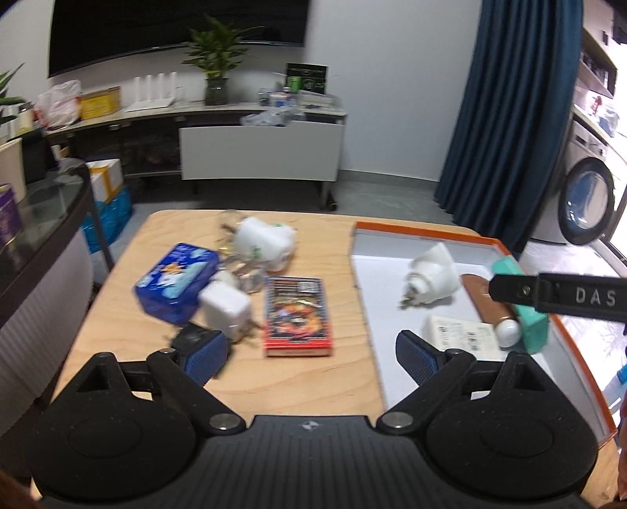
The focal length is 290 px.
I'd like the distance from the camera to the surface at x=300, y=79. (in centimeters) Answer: 115.2
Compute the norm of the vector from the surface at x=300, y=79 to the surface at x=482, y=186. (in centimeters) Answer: 99.1
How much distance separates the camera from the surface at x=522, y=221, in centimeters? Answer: 96.5
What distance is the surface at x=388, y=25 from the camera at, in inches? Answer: 41.0
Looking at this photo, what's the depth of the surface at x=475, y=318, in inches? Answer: 12.0
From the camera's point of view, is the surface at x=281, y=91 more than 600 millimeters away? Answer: Yes.
